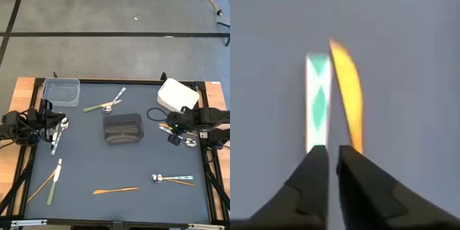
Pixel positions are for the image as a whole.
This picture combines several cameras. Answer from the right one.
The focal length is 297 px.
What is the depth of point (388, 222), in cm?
6.1
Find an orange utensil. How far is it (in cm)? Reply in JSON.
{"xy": [346, 83], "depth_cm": 19.5}
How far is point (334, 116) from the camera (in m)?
0.20
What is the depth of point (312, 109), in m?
0.19
